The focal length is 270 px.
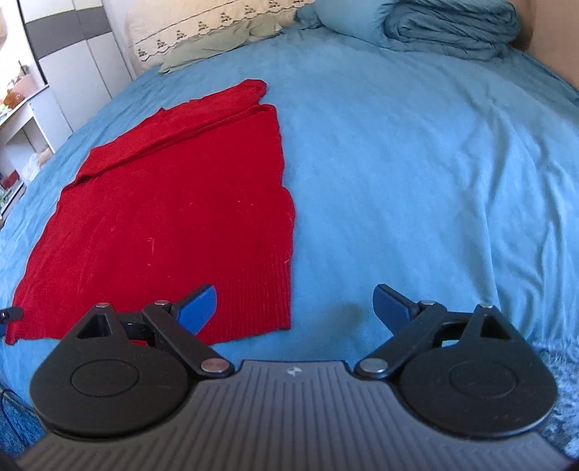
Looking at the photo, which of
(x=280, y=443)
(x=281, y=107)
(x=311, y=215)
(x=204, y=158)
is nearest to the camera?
(x=280, y=443)

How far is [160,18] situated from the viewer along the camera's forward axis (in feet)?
3.967

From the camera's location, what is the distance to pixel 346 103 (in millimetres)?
395

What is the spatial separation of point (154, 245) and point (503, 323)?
0.301 meters

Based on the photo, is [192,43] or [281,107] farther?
[192,43]

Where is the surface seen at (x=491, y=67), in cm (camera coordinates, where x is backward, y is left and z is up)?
(-49.1, -54.0, 45.1)

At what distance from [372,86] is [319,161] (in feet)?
0.813

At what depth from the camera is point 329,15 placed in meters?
0.810

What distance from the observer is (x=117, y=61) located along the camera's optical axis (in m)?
1.336

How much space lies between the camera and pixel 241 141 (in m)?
0.363

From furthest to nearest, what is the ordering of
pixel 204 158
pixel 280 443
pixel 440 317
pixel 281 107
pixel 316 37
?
pixel 316 37 > pixel 281 107 > pixel 204 158 > pixel 440 317 > pixel 280 443

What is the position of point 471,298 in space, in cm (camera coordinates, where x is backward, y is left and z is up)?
(-16.5, -13.0, -5.1)

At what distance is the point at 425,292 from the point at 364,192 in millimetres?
115

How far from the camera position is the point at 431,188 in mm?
237

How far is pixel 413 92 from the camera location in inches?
15.18

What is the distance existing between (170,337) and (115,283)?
24.1cm

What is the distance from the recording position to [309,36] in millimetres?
907

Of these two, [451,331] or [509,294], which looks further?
[509,294]

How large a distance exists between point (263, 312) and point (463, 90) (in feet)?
1.579

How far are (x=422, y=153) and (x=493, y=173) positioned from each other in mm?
86

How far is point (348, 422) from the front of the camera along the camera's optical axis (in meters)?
0.041

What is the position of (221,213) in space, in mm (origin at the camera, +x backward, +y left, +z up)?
(-271, 77, 17)

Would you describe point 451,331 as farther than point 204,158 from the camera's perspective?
No
